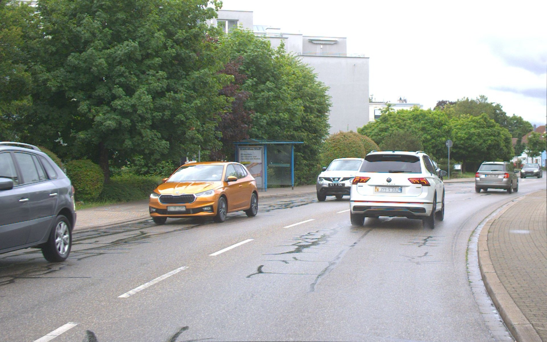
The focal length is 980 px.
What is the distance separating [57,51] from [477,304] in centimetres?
2380

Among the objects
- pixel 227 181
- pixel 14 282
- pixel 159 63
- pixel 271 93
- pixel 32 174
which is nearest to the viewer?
pixel 14 282

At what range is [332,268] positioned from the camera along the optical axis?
1362cm

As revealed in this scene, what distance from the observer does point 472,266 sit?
14.3 metres

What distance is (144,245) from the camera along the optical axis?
16629 mm

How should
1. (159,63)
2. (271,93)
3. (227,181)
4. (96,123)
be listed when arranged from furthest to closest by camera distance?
(271,93) > (96,123) > (159,63) > (227,181)

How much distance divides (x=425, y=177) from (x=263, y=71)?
28423 millimetres

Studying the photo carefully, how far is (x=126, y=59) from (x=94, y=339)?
953 inches

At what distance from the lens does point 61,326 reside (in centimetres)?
865

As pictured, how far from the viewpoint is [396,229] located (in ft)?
67.8

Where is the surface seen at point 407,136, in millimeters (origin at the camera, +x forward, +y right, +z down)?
(71550, 9967, -2289)

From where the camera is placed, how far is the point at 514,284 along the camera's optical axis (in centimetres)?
1169

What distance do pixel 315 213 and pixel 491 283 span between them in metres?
14.1

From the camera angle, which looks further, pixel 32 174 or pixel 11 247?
pixel 32 174

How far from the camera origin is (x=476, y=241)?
18.5m

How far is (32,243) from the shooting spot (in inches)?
513

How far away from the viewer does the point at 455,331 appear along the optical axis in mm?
8891

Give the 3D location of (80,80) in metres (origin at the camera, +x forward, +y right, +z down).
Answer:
(31.62, -6.18, -2.79)

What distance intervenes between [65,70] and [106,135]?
2.52 metres

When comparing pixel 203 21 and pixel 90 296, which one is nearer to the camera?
pixel 90 296

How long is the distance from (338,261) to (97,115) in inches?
726

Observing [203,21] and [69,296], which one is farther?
[203,21]

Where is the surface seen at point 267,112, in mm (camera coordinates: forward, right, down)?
(46898, -194, -2610)
